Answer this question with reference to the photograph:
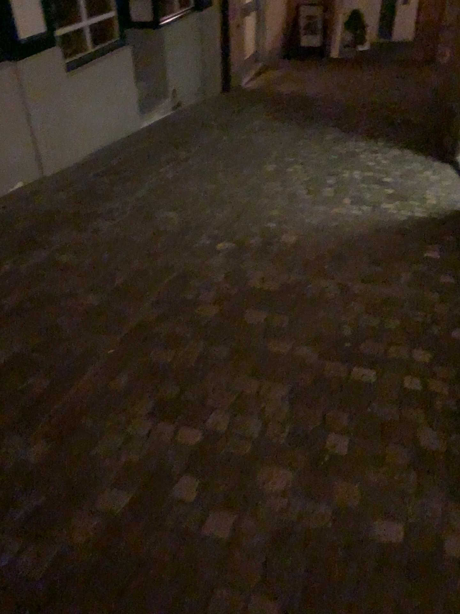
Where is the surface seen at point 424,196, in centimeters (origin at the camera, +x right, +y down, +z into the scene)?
(147, -78, 383)

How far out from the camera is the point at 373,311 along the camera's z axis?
2.37m

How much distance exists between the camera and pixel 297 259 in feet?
9.25

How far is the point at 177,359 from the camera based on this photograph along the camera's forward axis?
201 cm

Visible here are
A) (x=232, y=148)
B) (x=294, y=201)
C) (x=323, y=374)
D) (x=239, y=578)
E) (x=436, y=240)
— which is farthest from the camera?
(x=232, y=148)

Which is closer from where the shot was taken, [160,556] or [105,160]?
[160,556]

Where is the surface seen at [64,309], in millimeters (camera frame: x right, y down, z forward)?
(-739, 40, 2289)

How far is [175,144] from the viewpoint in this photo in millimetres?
4809

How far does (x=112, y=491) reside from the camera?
1457 millimetres

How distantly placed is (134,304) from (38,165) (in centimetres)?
185

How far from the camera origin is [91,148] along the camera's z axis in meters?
4.29

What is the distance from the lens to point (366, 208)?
3566 mm

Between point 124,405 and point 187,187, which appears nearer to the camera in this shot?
point 124,405

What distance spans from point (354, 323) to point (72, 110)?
115 inches

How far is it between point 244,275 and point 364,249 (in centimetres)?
80

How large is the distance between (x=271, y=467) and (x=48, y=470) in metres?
0.67

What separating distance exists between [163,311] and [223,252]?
2.29 feet

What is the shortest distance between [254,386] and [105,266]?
1.19 metres

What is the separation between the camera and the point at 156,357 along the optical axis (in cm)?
202

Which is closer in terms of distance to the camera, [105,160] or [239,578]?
[239,578]

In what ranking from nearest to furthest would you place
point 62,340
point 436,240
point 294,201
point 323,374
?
1. point 323,374
2. point 62,340
3. point 436,240
4. point 294,201

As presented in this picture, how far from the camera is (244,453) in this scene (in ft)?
5.23

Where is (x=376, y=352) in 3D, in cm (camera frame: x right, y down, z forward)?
(60, 21, 208)
